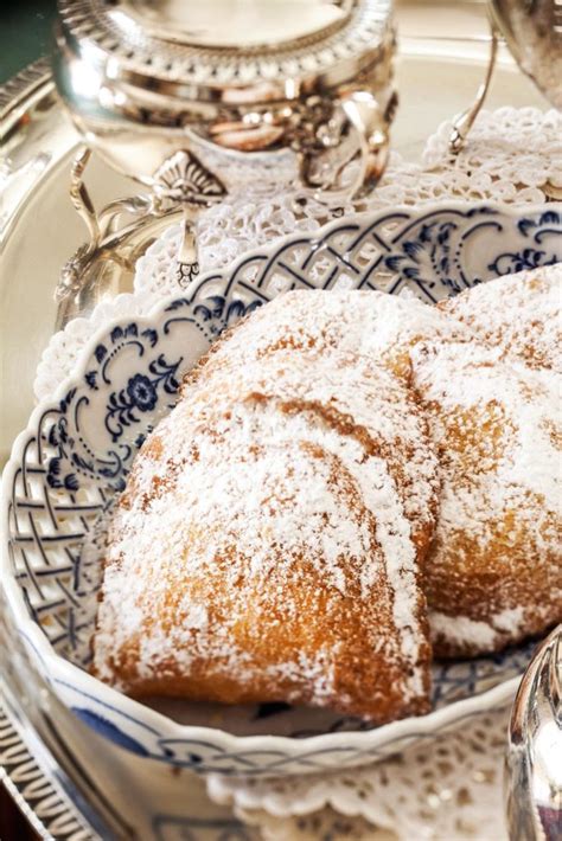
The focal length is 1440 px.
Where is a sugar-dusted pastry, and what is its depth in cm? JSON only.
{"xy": [275, 546], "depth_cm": 36.6}
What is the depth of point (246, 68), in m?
0.409
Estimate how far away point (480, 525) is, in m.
0.384
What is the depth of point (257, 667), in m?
0.362
